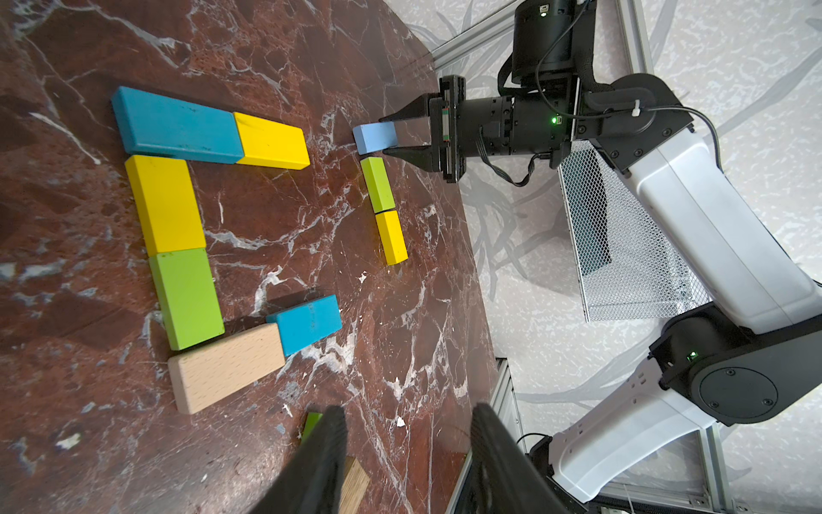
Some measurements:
How much approach distance remains between the fingertips and the yellow block near <272, 141> in m? Answer in JSON. -> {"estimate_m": 0.175}
How much approach distance remains between the fingertips and the green block near <184, 282> in m? Answer in JSON. -> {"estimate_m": 0.075}
How much approach distance remains between the fingertips and the plain wooden block near <209, 372> in m? Answer in JSON. -> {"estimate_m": 0.055}
Calculate the tool-frame translation, excluding approach, that aligns the gripper with the yellow block near <272, 141>. I need it in m. Answer in JSON. Positive means right and up. -> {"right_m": -0.106, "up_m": 0.061}
Aligning with the green block near <184, 282>. Lateral correction? Vertical correction in m? Answer in JSON. Count right and up as positive. -> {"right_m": -0.125, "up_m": 0.003}
